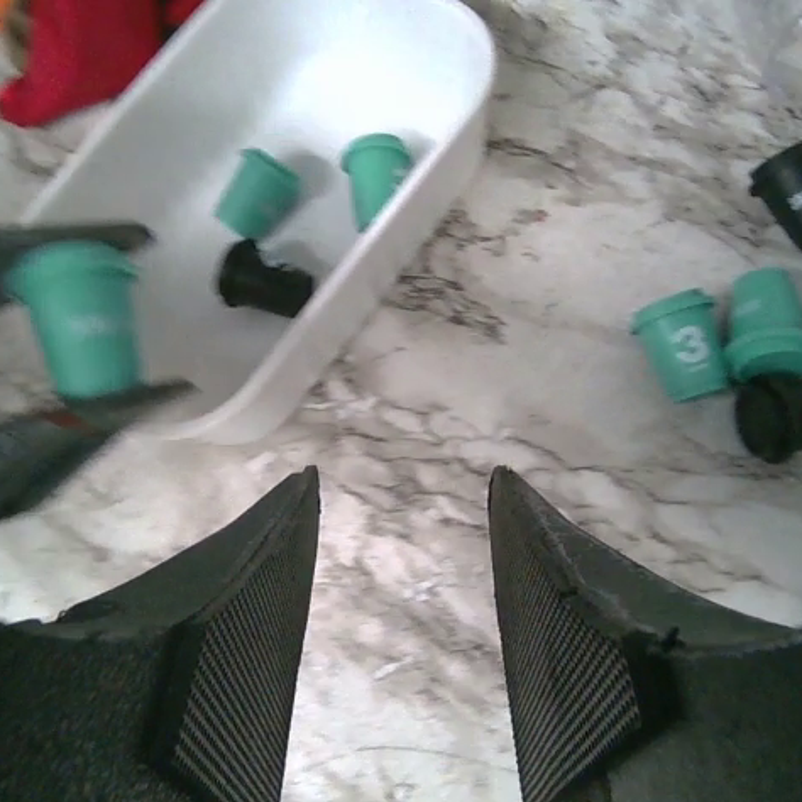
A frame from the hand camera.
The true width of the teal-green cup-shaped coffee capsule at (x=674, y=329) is 2.8 centimetres.
